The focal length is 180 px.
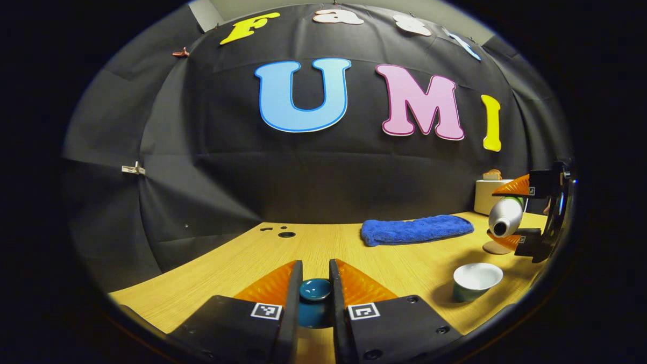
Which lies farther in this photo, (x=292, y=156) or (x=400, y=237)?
(x=292, y=156)

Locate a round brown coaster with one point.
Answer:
[495, 248]

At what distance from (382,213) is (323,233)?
0.778ft

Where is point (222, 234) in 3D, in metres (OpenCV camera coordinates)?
(-0.381, 0.229, 0.547)

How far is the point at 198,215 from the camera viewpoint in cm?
48.0

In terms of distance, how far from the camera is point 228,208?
56.9 cm

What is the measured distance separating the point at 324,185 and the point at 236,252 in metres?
0.36

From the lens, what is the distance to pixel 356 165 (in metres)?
0.56

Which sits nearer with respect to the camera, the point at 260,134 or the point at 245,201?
the point at 260,134

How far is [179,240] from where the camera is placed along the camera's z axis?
40.1 centimetres

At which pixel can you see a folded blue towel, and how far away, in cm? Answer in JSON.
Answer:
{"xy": [416, 230], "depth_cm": 42.8}

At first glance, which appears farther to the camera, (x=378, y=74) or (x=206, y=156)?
(x=206, y=156)

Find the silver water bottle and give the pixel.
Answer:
(505, 217)

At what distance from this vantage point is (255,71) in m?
0.46

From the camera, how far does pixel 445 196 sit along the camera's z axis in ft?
1.88

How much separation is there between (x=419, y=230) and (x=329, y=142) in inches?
16.36

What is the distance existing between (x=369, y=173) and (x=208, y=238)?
641 mm

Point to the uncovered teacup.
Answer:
[477, 280]

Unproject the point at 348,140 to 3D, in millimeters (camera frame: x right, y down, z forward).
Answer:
(81, -152, 538)

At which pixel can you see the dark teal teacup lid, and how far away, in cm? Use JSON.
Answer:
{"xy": [315, 289], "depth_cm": 9.8}

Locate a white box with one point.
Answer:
[487,198]

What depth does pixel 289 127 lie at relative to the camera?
1.698 ft

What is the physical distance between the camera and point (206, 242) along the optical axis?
0.49 meters
